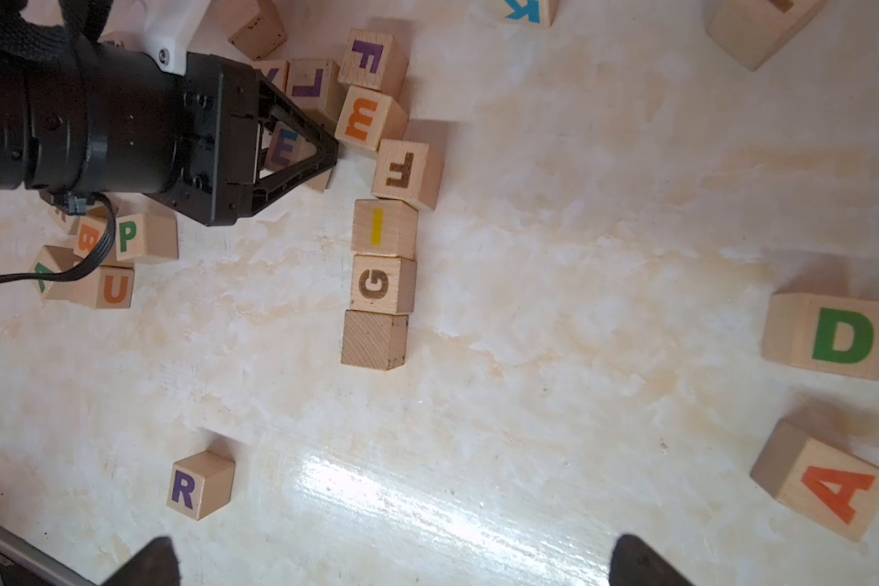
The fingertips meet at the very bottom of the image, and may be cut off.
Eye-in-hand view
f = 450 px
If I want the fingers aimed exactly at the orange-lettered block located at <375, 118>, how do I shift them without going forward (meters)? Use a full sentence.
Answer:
You point straight at the orange-lettered block located at <375, 118> after moving 0.009 m left and 0.066 m up.
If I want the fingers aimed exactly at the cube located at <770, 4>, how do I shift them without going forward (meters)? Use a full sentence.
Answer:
You point straight at the cube located at <770, 4> after moving 0.159 m right and 0.112 m up.
